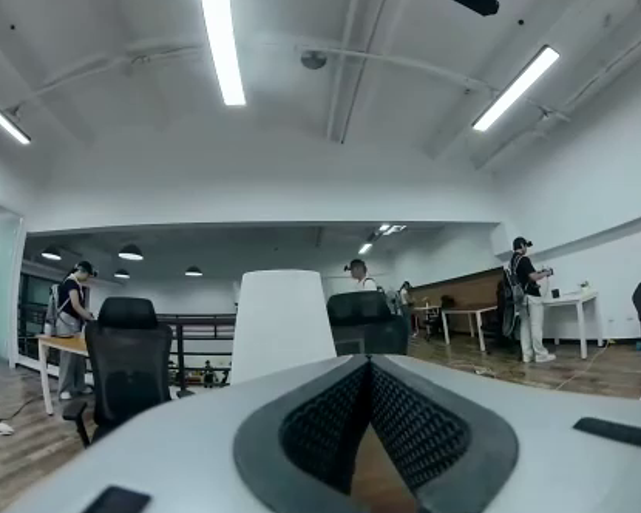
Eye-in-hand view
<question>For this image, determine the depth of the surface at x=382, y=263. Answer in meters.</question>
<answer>5.992 meters</answer>
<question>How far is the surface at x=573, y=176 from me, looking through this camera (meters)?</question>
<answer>1.925 meters</answer>
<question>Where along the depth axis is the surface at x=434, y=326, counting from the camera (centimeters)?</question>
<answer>620.8 centimeters</answer>
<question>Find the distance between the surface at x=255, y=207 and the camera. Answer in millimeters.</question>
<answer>3086 millimeters</answer>
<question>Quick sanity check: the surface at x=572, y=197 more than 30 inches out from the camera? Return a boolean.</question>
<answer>True</answer>
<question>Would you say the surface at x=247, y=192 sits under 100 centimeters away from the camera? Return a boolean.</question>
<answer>False</answer>
